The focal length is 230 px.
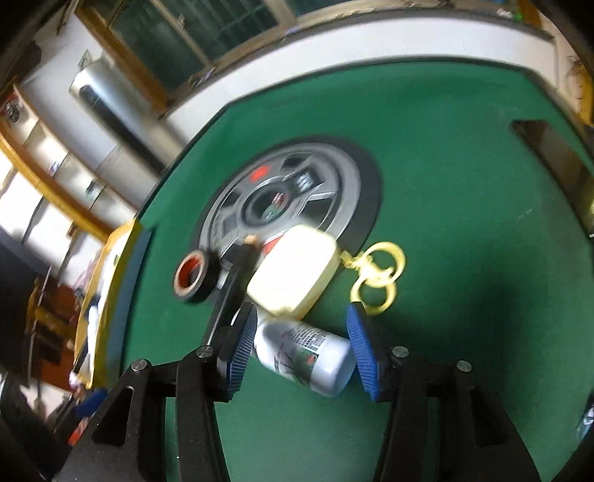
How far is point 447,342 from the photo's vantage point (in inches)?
4.32

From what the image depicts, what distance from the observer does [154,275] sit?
0.946 feet

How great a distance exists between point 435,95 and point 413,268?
273 mm

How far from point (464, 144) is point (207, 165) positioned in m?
0.41

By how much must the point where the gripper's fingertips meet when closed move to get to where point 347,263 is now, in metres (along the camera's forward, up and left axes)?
(0.036, 0.027, -0.035)

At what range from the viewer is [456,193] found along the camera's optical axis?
0.15m

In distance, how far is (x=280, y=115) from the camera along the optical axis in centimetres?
37.1

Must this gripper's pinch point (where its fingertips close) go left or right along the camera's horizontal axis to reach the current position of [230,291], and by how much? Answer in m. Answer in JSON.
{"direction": "left", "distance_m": 0.057}

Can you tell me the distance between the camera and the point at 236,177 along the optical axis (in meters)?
0.31

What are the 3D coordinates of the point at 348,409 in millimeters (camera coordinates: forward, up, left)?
(115, -98, -32)

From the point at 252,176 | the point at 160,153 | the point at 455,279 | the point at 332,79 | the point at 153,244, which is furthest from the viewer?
the point at 160,153

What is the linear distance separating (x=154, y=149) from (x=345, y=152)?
68.08 inches

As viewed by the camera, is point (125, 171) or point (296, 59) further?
point (125, 171)

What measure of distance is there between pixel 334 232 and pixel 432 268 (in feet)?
0.28

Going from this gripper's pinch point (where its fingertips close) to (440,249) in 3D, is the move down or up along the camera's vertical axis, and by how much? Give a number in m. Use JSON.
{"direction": "up", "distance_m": 0.038}

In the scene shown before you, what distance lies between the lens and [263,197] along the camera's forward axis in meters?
0.25

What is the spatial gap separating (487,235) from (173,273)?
33.4cm

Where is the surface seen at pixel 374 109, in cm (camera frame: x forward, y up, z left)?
(25.9, 19.5, -10.6)

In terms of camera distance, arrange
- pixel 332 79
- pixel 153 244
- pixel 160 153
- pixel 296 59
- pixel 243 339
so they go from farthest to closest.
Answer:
pixel 160 153 > pixel 296 59 > pixel 332 79 > pixel 153 244 > pixel 243 339

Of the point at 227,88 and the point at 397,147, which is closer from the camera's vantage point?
the point at 397,147

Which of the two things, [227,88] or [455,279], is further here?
[227,88]

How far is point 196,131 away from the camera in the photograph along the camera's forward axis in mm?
1551

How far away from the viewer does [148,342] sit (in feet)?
0.74

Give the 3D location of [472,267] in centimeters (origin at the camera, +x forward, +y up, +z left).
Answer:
(12.3, -1.1, -11.8)

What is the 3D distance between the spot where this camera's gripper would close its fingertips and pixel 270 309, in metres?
0.03

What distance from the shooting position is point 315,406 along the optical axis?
0.12 meters

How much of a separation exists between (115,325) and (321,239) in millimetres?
305
